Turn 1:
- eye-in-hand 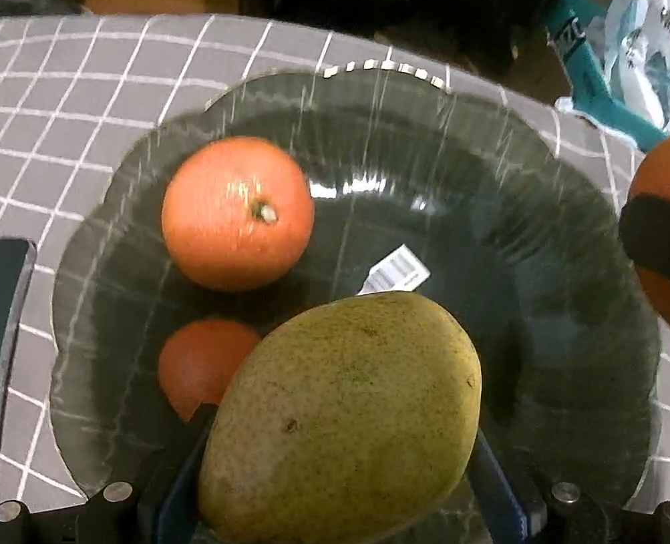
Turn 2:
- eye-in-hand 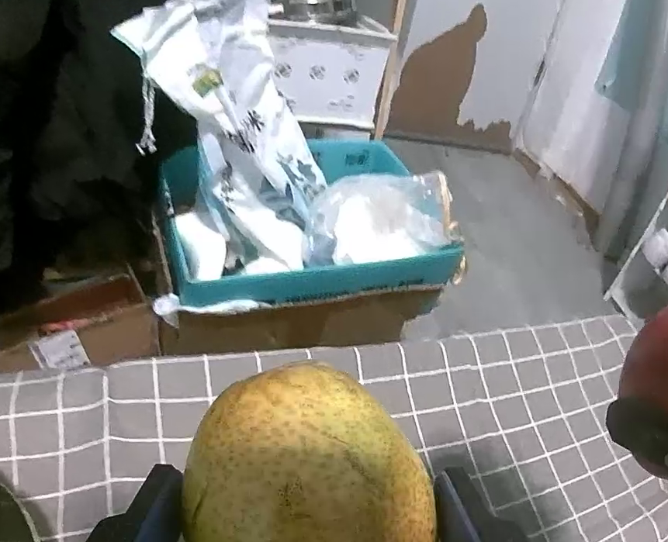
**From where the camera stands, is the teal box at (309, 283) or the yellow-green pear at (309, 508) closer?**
the yellow-green pear

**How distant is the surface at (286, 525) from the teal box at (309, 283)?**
44.4 centimetres

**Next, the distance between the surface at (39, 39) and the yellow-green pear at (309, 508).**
51.2 centimetres

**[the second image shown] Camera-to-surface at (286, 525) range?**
7.8 centimetres

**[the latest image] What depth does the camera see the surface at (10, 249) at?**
48.5 centimetres

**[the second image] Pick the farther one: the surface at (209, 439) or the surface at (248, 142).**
the surface at (248, 142)

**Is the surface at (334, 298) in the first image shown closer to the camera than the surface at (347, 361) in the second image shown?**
yep

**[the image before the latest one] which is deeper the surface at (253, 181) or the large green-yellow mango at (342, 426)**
the surface at (253, 181)

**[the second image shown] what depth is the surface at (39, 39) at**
38.1 centimetres

